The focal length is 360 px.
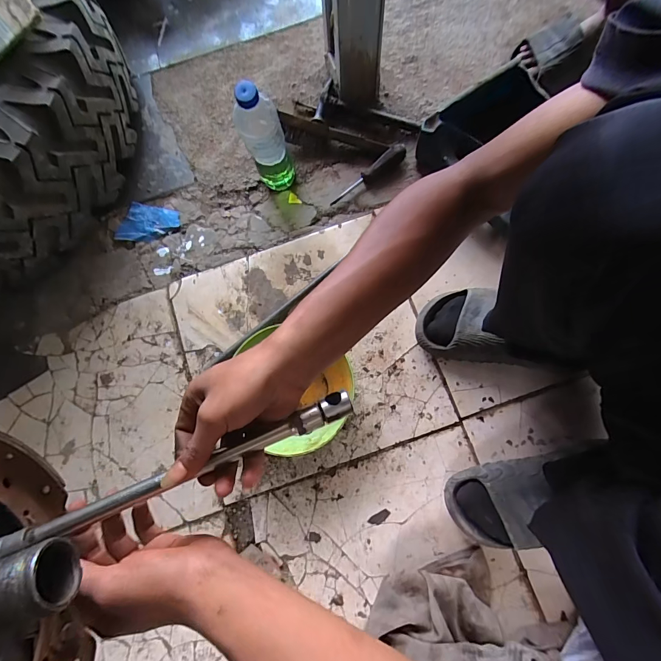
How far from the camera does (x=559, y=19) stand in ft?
2.175

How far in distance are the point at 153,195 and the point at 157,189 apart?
0.053ft

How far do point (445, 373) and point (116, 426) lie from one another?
0.560 m

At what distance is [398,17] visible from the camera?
27.59 inches

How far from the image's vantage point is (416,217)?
12.77 inches

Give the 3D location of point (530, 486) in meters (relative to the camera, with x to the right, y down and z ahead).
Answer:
(0.269, 0.211, 0.486)

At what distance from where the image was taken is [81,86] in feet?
1.842

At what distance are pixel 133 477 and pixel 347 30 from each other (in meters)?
0.784

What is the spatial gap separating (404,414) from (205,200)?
1.815ft

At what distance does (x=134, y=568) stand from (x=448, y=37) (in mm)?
915

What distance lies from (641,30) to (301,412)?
1.069ft

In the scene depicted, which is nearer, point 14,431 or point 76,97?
point 76,97

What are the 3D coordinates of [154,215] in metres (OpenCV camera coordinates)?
(-0.341, -0.222, 0.698)

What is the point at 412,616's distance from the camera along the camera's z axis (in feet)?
1.562

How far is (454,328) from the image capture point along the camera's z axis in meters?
0.566

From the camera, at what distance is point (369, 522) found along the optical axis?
1.857 feet

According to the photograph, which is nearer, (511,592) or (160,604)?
(160,604)

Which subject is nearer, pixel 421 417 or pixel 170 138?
pixel 421 417

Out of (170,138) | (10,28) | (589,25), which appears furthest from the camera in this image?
(170,138)

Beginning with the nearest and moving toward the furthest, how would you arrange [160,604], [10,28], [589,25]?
1. [160,604]
2. [10,28]
3. [589,25]

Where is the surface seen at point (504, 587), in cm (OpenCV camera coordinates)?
(25.6, 37.9, 53.1)

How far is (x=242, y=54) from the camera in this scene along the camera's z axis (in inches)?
30.70

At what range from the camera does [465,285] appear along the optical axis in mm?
627
